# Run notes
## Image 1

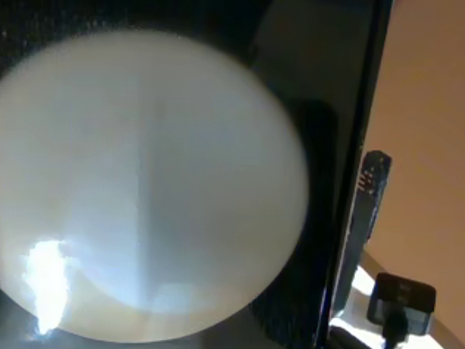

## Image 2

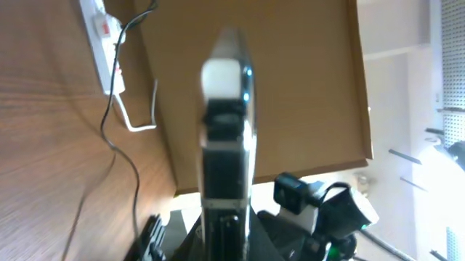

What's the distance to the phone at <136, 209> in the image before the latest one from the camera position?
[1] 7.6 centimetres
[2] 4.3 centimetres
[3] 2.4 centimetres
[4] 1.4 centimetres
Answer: 1
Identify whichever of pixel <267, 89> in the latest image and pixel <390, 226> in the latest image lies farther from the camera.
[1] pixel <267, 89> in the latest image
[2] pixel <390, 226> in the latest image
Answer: 2
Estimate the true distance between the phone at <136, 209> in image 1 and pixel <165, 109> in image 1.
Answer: 1.7 centimetres
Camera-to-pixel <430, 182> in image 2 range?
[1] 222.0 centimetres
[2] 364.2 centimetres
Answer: 1
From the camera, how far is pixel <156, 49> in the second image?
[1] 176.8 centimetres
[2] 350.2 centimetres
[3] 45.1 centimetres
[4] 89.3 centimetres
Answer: 4
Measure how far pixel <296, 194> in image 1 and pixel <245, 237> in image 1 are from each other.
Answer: 1.1 centimetres
